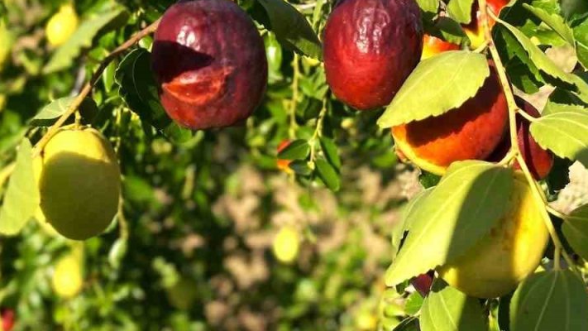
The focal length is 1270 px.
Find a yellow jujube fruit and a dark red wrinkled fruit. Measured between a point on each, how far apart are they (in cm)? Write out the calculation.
Yellow jujube fruit: at (502, 249), depth: about 27.5 cm
Dark red wrinkled fruit: at (209, 64), depth: about 30.0 cm
Difference across the image: about 7.4 cm
Depth difference = 30.0 - 27.5 = 2.5 cm
Total distance = sqrt(difference across the image^2 + depth difference^2) = sqrt(7.4^2 + 2.5^2) = 7.8 cm
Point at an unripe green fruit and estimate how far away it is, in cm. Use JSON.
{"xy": [78, 183], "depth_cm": 31.3}
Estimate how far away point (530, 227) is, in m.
0.276
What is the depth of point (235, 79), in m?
0.304
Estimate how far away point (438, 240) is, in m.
0.264
